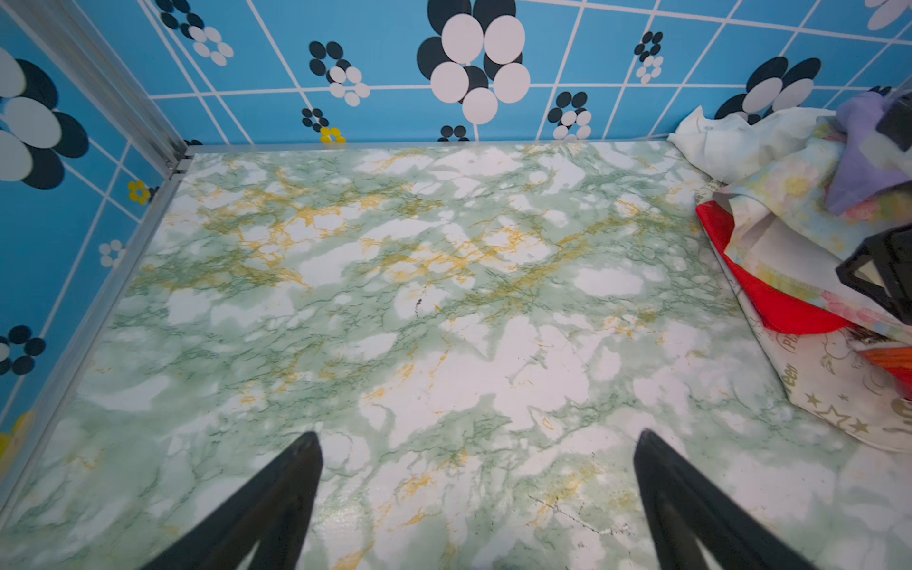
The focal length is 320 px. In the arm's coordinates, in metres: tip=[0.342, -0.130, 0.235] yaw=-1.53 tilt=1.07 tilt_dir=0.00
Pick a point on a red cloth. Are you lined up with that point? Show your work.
Red cloth: pixel (790, 315)
Where the gripper would land if lowered vertically: (454, 483)
Offset right in the picture ≈ 0.365 m
Offset up in the picture ≈ 0.140 m
Picture right, in the arm's axes = (cos(yaw), sin(yaw)) = (cos(-1.53), sin(-1.53)) = (0.041, -0.999)
Picture up, in the arm's axes = (-sin(yaw), cos(yaw)) = (0.999, 0.041)
Move = offset right × picture right + offset up × picture up = 0.365 × (0.041, -0.999) + 0.140 × (0.999, 0.041) = (0.155, -0.359) m
Target = tip + move = (0.342, -0.130) + (0.155, -0.359) = (0.497, -0.489) m
Length of the move = √(0.155² + (-0.359)²) = 0.391 m
Lined up (within 0.02 m)? 0.391 ≥ 0.02, so no
